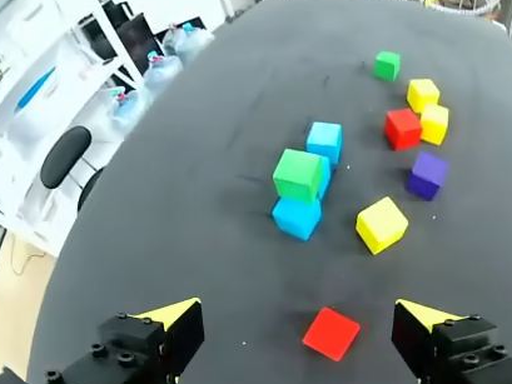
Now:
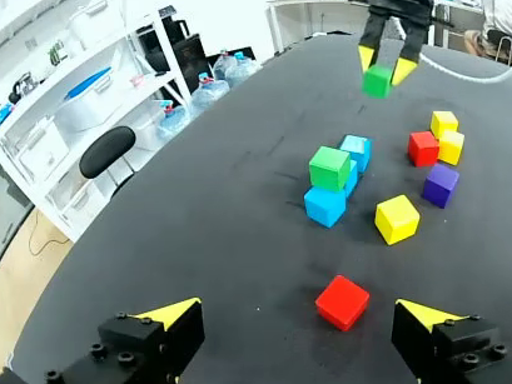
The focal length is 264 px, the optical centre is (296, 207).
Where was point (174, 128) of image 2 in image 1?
[130, 115]
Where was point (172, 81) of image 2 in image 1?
[121, 67]
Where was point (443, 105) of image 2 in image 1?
[420, 70]
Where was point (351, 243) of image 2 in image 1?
[331, 255]
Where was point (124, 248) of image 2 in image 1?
[96, 284]
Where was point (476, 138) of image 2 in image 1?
[458, 107]
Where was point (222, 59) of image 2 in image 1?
[170, 33]
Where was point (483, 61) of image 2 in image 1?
[452, 15]
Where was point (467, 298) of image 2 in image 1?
[464, 297]
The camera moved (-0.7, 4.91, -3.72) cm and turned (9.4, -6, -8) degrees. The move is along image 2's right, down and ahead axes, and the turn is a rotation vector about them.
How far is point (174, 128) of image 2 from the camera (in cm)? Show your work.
In image 1: (130, 115)
Lens distortion: too large to triangulate
Depth by eye ≈ 134.5 cm
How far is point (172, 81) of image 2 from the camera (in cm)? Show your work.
In image 1: (121, 67)
Lens distortion: too large to triangulate
Depth by eye ≈ 153.4 cm
